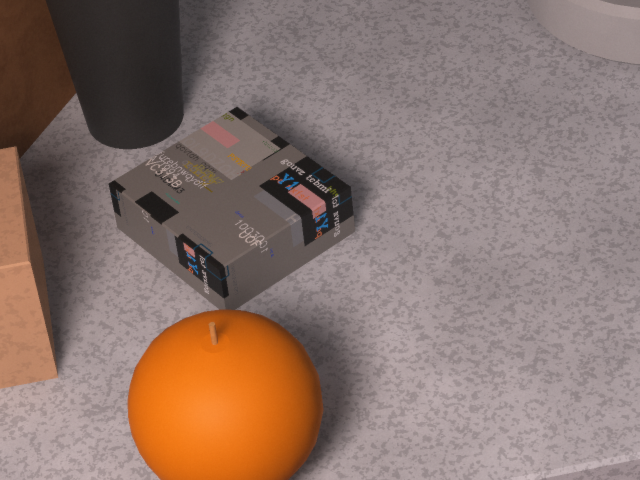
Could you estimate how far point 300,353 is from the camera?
850 mm

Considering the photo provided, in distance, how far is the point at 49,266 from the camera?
38.73 inches

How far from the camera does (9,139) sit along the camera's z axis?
1028 millimetres

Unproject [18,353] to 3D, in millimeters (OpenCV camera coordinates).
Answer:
(-128, 48, 916)

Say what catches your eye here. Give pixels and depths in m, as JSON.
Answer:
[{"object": "box", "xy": [232, 209], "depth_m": 0.958}]

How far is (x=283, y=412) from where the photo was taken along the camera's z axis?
83.2 centimetres

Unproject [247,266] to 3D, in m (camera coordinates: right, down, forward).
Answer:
(-0.032, 0.012, 0.943)

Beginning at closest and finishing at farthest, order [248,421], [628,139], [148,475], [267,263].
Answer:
[248,421] < [148,475] < [267,263] < [628,139]

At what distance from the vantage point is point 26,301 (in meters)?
0.898

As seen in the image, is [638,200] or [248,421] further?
[638,200]

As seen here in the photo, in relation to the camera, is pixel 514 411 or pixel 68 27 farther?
pixel 68 27

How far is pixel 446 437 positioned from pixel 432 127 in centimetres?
19.8

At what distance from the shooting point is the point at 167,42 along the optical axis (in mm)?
1005

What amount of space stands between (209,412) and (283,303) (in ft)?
0.450

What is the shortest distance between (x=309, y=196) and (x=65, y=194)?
13.0 cm

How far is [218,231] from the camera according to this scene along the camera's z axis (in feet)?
3.111

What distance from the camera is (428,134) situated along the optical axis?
102.9 centimetres
